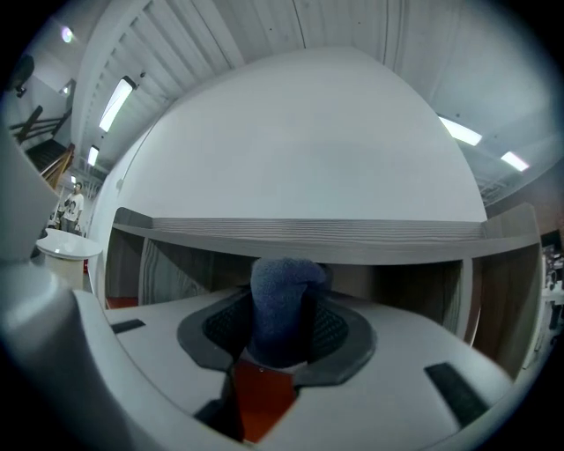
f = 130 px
Tell me the distance between the camera and point (169, 262). Tell me briefly. Answer: Somewhere near 155 mm.
Is a bunched blue cloth in the frame? Return a boolean. Answer: True
